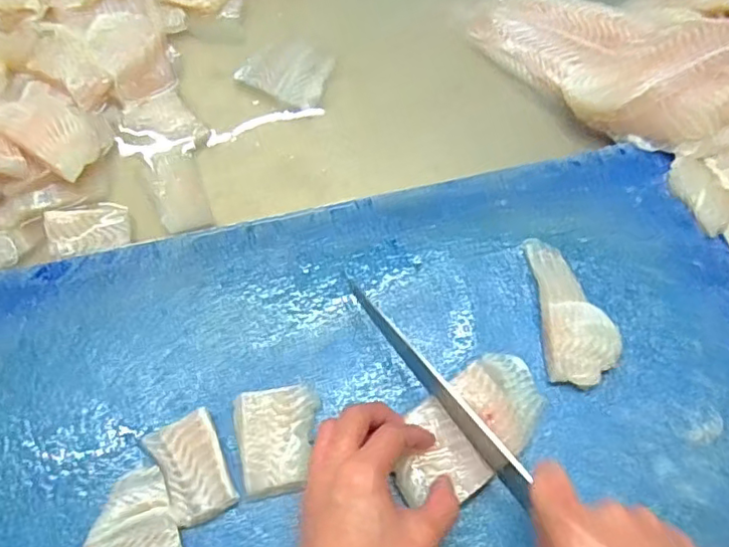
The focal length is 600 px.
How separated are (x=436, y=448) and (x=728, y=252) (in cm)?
31.2

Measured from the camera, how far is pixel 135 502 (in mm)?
411

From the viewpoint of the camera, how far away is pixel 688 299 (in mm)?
499

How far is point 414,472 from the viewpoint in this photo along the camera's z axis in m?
0.43

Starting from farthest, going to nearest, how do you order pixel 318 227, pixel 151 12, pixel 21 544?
1. pixel 151 12
2. pixel 318 227
3. pixel 21 544

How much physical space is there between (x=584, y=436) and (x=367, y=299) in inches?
7.71

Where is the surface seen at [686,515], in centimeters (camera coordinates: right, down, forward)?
(23.2, 17.4, 43.6)

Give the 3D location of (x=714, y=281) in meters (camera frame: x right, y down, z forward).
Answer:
(0.296, 0.006, 0.508)

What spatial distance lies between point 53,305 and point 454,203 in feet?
1.11

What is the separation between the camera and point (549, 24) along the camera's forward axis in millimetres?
587

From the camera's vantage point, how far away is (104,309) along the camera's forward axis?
0.47 m

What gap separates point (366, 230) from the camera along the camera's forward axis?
50.8 cm

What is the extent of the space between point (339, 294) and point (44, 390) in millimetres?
232

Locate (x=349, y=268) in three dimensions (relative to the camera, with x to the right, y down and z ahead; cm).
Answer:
(-1.2, -0.4, 49.6)

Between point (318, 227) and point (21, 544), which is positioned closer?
point (21, 544)

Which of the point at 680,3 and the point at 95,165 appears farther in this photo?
the point at 680,3

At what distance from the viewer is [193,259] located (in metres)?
0.49

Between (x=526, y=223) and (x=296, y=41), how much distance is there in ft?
0.93

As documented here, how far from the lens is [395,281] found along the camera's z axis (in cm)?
49.4

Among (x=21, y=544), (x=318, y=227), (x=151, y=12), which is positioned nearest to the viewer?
(x=21, y=544)

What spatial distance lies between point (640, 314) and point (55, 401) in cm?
46.1

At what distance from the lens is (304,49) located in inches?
22.90

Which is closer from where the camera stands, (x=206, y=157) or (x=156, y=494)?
(x=156, y=494)
